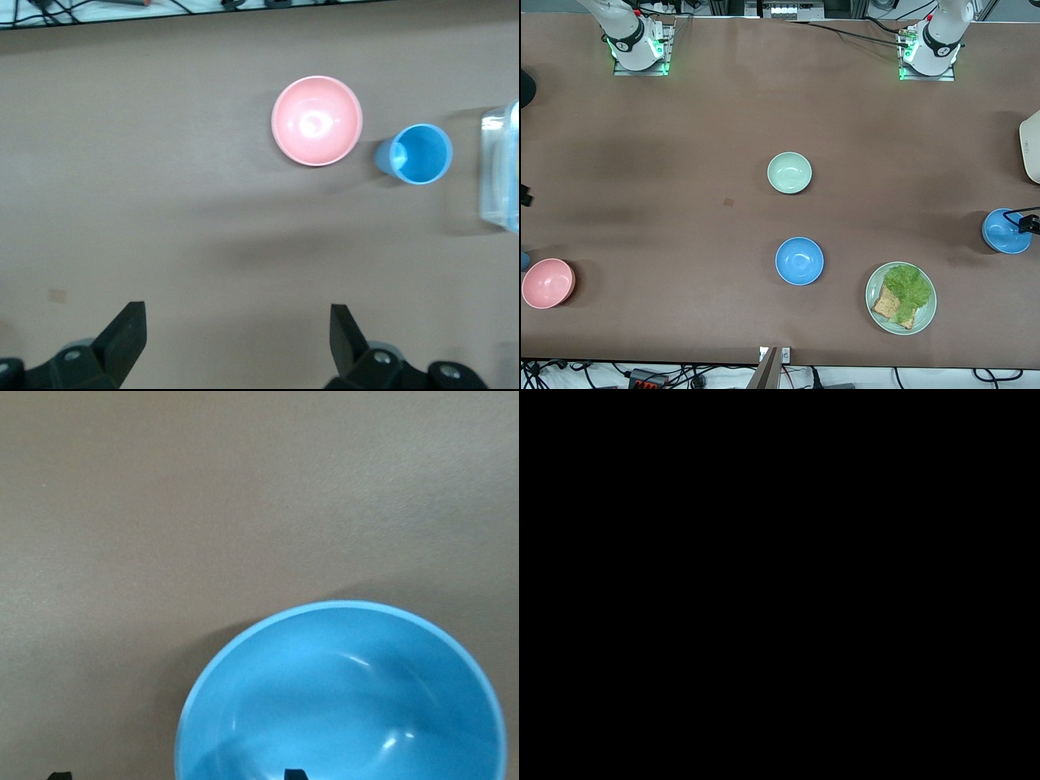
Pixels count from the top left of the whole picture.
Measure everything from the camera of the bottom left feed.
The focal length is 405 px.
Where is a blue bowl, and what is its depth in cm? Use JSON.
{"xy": [344, 735], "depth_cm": 19.9}
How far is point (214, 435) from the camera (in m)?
0.195
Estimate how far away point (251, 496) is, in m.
0.198
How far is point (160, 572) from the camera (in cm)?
20.4
